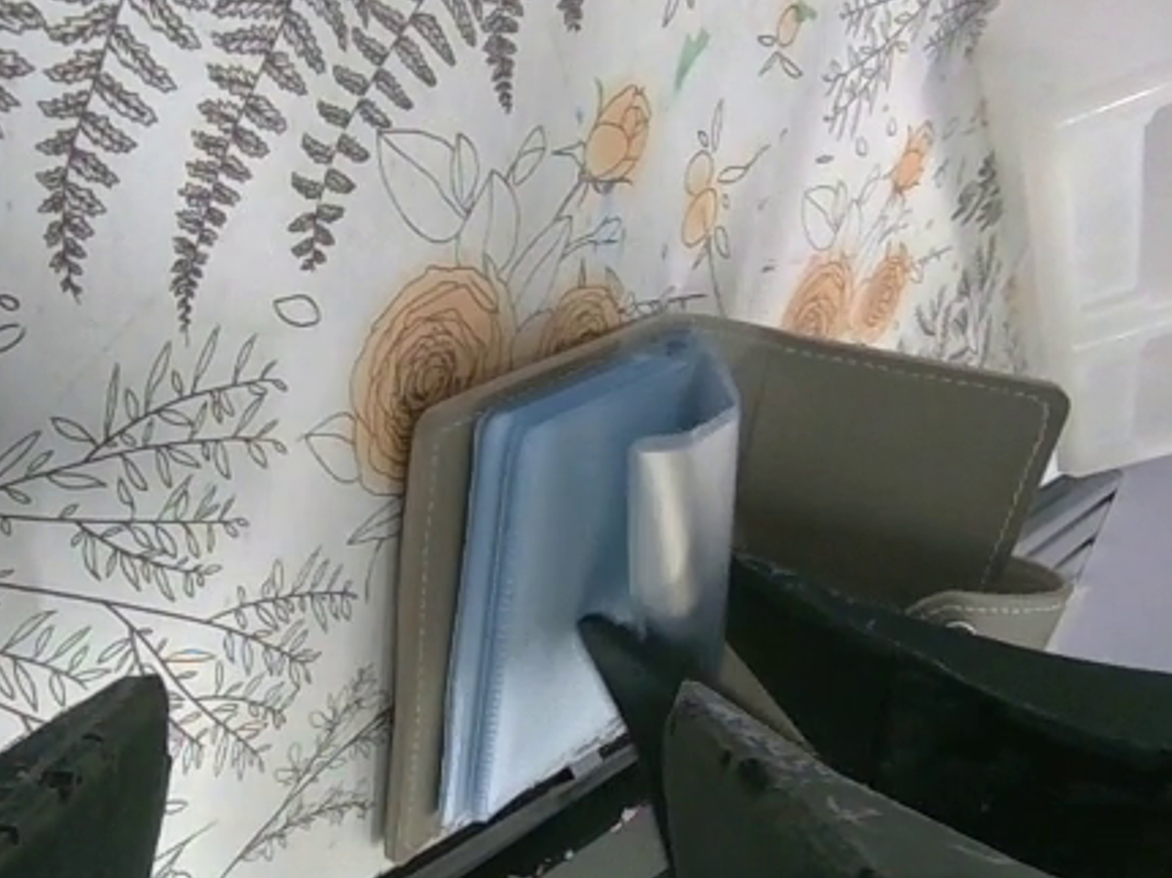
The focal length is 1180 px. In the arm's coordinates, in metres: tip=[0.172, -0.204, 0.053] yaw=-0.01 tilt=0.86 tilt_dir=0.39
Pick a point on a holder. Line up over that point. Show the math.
Holder: at (573, 568)
Where the gripper would land: (190, 565)
Error right in the picture ≈ 0.076 m
Error up in the picture ≈ -0.029 m
Picture right, in the arm's axes = (cos(yaw), sin(yaw)) = (cos(-0.01), sin(-0.01)) = (1.000, -0.010)
Picture up, in the arm's axes = (-sin(yaw), cos(yaw)) = (0.010, 1.000)
Move = error right · picture right + error up · picture up = 0.076 · (1.000, -0.010) + (-0.029) · (0.010, 1.000) = (0.076, -0.030) m
New position = tip + move = (0.172, -0.204) + (0.076, -0.030) = (0.248, -0.234) m
Length of the move = √(0.076² + (-0.030)²) = 0.082 m
Lined up before the move (within 0.02 m)? 0.082 ≥ 0.02, so no
